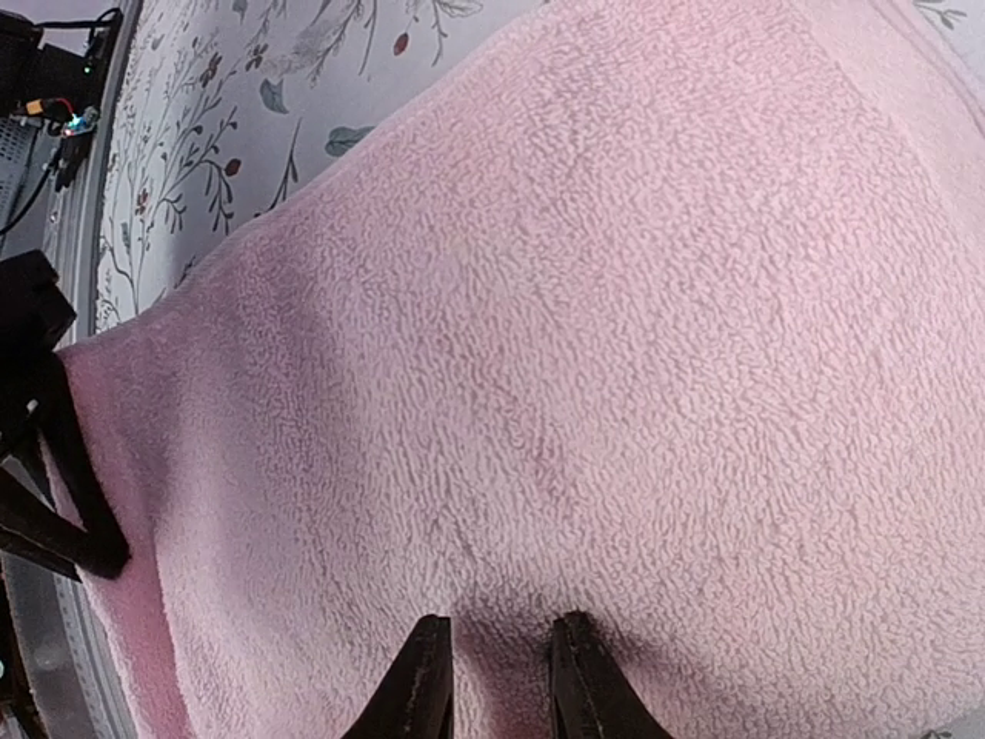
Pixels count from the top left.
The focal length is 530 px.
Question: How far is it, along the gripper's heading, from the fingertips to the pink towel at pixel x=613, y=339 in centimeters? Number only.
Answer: 2.3

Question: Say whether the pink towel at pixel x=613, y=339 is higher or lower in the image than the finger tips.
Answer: higher

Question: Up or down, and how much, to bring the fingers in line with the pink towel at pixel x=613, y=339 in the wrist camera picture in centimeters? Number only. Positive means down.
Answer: -5.2

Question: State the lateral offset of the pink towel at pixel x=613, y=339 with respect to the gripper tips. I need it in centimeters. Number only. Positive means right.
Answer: +2.0

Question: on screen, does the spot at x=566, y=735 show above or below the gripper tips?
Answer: below

